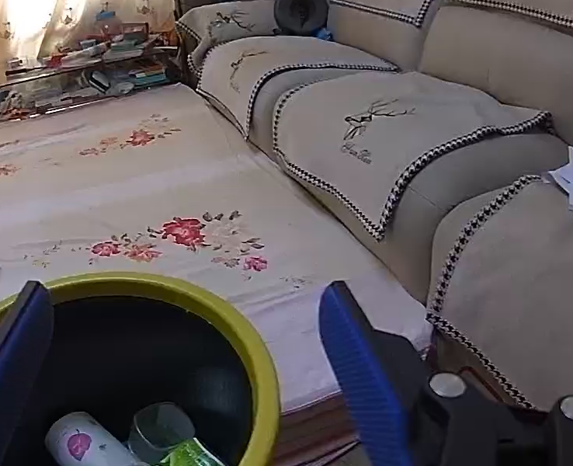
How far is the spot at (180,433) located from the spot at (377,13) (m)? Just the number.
1.718
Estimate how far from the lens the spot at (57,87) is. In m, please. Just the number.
2.183
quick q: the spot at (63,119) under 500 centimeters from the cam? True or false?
true
